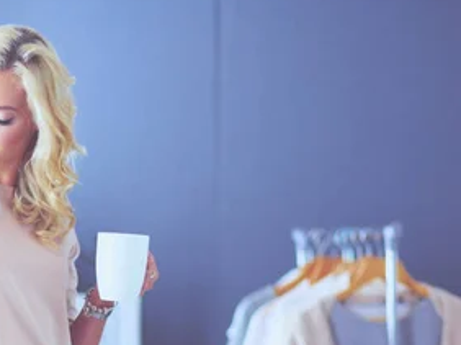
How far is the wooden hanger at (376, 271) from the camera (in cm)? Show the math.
Edges: (337, 296), (428, 291)
Physical size ≈ 23.8 cm
Size in the image = √((428 − 337)² + (296 − 291)²) = 91 px
Focal length ≈ 2080 px
Depth = focal length × physical size ÷ size in the image = 2080 × 23.8 ÷ 91 = 544.0 cm
